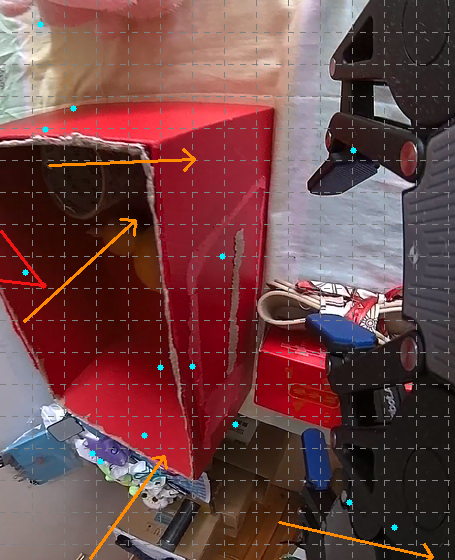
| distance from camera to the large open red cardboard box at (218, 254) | 17.4 centimetres |
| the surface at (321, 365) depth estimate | 24.4 centimetres |
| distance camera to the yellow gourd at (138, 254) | 24.8 centimetres |
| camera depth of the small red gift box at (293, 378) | 26.4 centimetres |
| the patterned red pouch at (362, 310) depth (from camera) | 21.4 centimetres |
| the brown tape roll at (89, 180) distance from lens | 28.0 centimetres |
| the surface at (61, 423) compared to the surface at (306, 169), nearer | the surface at (306, 169) |
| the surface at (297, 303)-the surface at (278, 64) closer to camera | the surface at (278, 64) |
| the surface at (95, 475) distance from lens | 109.4 centimetres |
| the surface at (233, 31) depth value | 17.5 centimetres |
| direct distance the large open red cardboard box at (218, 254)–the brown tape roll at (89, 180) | 18.0 centimetres |
